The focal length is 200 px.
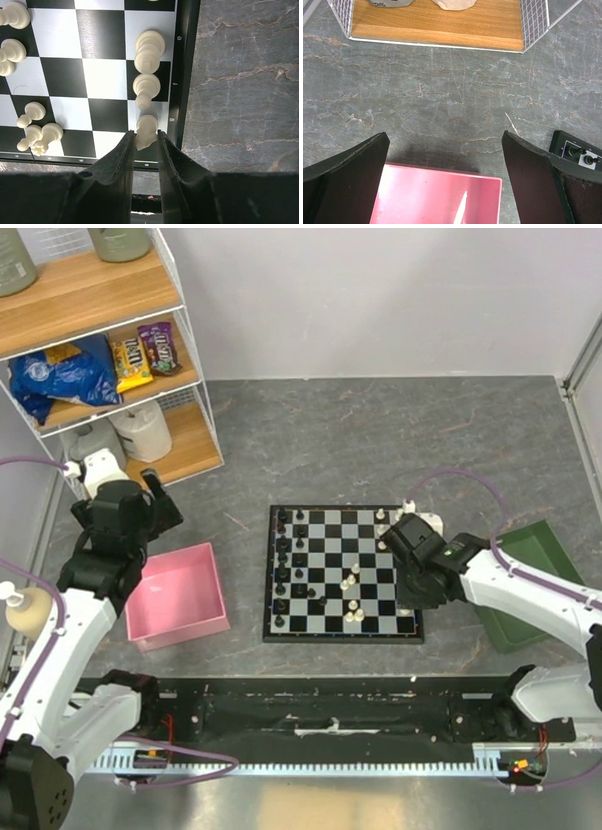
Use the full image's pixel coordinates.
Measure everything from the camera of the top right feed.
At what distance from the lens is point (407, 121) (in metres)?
0.309

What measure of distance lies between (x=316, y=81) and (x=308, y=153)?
10.6 centimetres

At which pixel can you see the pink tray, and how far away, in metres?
(433, 196), 0.292 metres

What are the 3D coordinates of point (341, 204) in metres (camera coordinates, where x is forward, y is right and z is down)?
(0.081, -0.046, 0.038)

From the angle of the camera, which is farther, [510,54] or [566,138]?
[510,54]

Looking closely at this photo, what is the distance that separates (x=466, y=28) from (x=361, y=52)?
0.584 feet

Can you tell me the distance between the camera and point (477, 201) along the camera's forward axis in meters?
0.295

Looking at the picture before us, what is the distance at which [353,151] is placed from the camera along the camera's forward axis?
10.1 centimetres

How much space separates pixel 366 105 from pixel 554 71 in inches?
13.29

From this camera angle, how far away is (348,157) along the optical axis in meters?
0.093

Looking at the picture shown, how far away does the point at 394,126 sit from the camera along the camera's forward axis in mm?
303

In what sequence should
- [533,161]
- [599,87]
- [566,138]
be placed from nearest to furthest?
1. [533,161]
2. [566,138]
3. [599,87]

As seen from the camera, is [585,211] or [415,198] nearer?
[585,211]

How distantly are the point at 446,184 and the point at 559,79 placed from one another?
0.917ft

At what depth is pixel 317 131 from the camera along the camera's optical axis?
0.280m

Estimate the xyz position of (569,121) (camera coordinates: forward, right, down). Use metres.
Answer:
(0.368, 0.212, 0.018)

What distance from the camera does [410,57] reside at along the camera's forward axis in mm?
328

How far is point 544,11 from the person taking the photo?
0.311 metres
